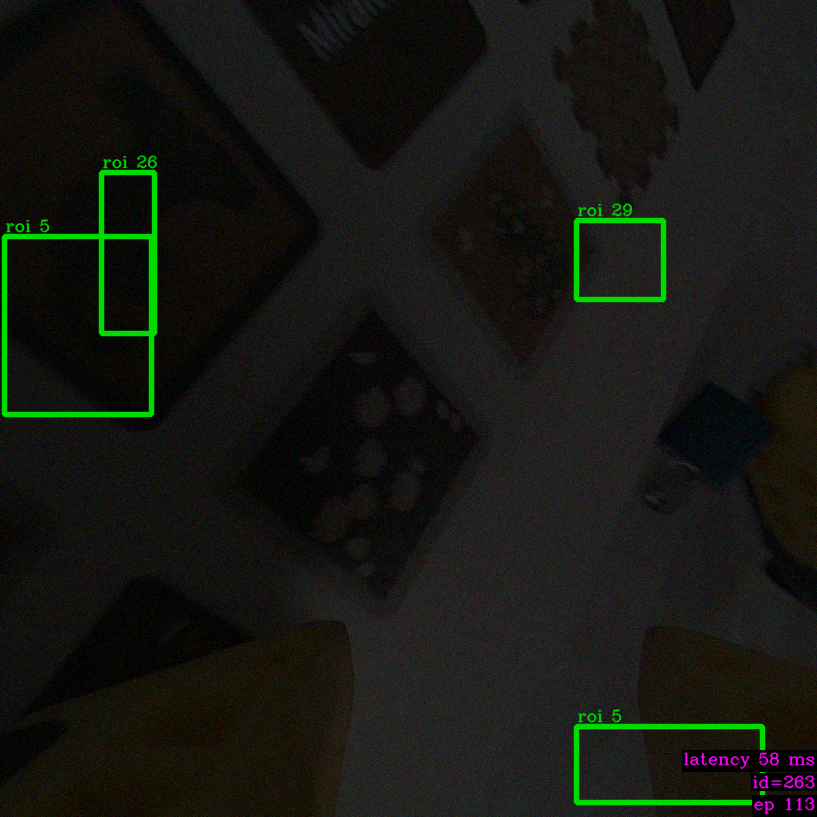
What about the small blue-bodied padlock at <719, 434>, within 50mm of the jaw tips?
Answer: no
